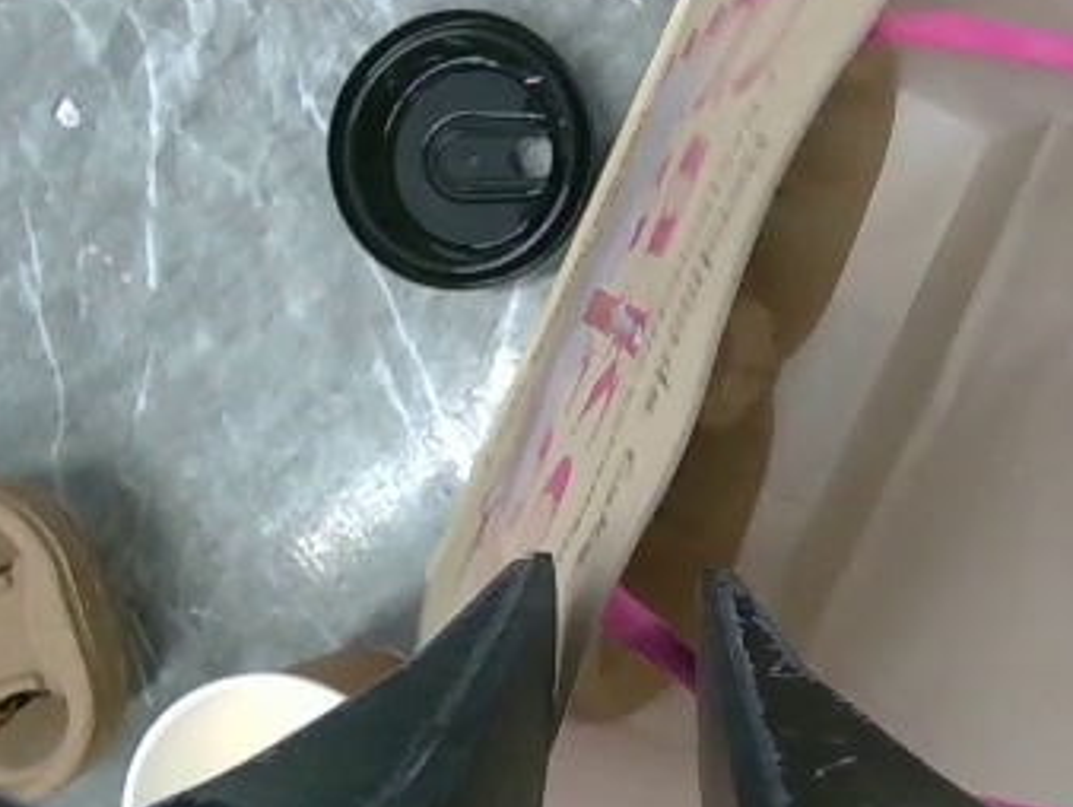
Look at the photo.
Question: is the black lid located at (458, 141) thinner than 200 mm across
Answer: yes

Question: the depth at the black lid located at (458, 141)? [millimetres]
Answer: about 417 mm

